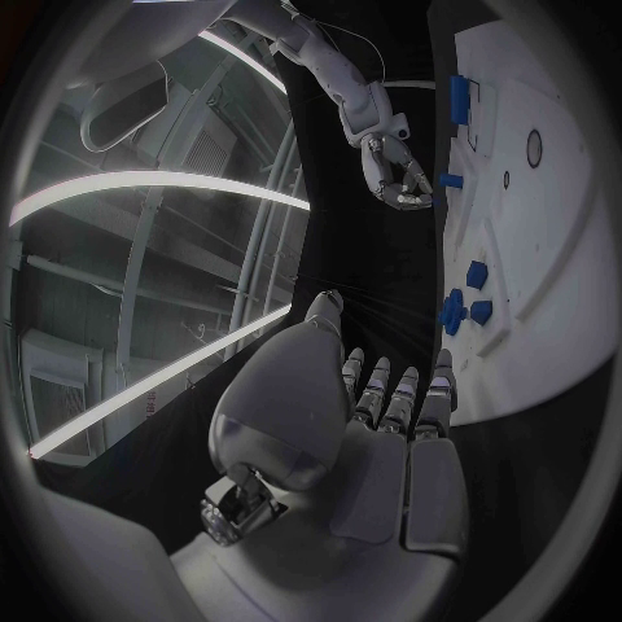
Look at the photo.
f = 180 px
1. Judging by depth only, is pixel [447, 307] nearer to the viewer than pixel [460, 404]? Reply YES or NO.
NO
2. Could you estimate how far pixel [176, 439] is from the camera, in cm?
roughly 62.0 cm
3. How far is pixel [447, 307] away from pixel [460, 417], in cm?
roughly 12.9 cm
